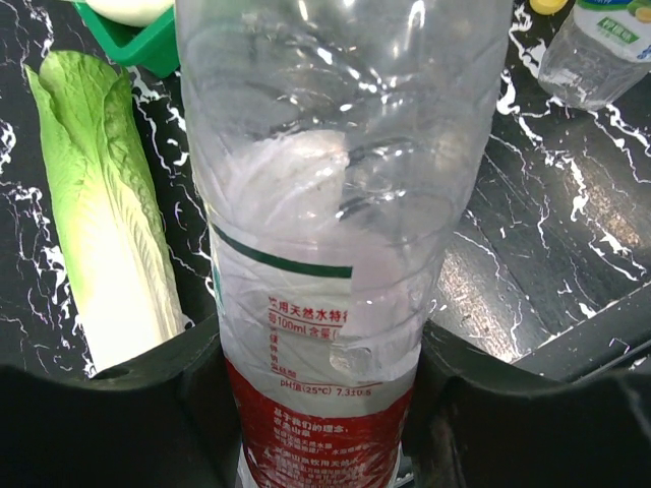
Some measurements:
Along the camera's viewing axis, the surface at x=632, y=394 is 3 centimetres out.
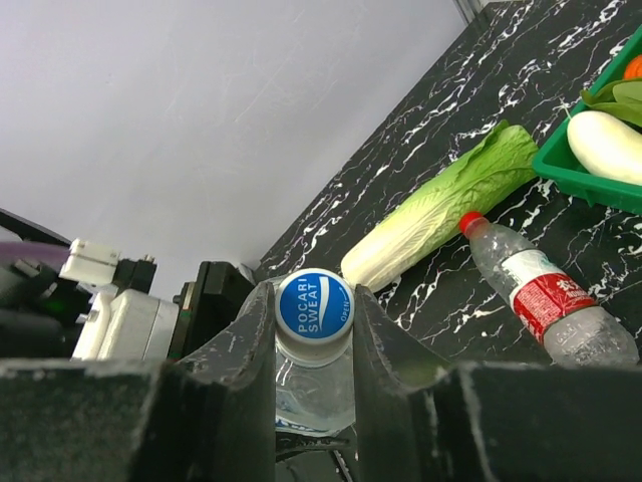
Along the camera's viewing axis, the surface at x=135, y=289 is 17 centimetres out.
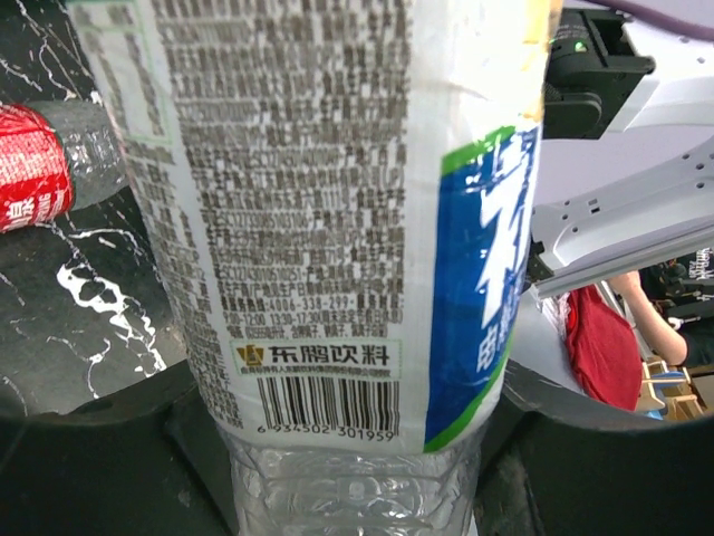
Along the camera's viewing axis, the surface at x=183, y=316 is 7 centimetres out.
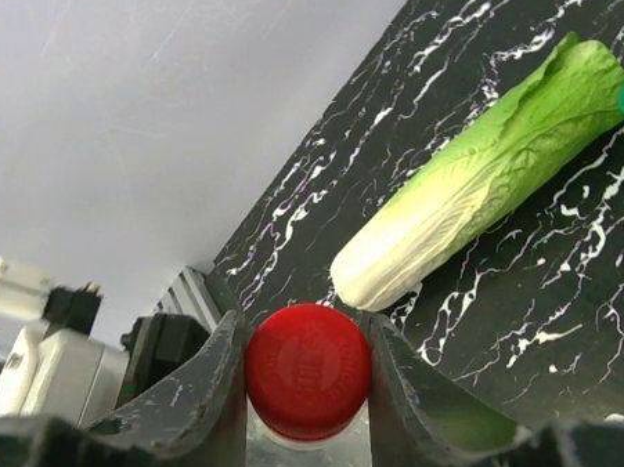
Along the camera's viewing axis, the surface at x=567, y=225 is 44 centimetres out.
